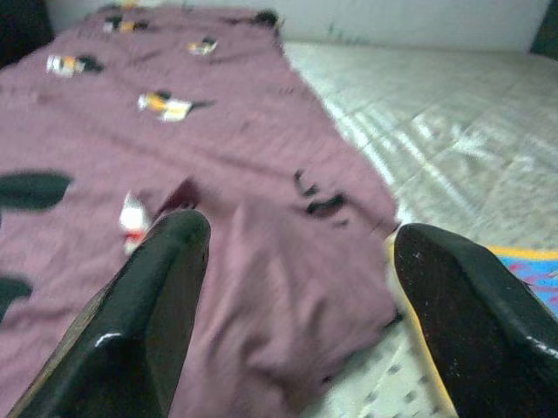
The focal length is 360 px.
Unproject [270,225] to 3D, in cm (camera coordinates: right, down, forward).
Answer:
(-0.6, 1.3, 25.3)

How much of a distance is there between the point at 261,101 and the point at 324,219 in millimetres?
355

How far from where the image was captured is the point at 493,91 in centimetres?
92.7

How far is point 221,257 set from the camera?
220 mm

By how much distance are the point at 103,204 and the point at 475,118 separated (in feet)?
2.332

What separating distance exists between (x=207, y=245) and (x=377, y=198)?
30.0cm

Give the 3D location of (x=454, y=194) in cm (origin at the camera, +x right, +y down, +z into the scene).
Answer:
(22.8, -1.7, 45.7)

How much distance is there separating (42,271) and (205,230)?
0.239 m

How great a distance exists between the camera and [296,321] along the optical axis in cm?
20.6

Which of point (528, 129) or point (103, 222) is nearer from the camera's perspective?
point (103, 222)

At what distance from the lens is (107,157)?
431mm

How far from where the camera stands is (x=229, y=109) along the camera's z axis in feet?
1.951

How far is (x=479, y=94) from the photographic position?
0.882 metres

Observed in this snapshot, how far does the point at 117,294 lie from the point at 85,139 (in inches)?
18.69

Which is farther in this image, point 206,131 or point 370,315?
point 206,131

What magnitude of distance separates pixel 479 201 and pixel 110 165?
0.457 metres

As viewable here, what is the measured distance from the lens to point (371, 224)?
35.2cm

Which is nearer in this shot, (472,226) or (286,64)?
(472,226)

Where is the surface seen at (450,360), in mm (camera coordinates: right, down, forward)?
(36, 32, 74)

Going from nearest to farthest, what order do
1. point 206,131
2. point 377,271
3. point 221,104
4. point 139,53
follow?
point 377,271
point 206,131
point 221,104
point 139,53

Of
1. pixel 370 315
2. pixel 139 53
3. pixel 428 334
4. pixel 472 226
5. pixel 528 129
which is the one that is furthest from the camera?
pixel 139 53

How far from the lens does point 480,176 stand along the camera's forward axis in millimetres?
506

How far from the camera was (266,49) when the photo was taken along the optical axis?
975 mm
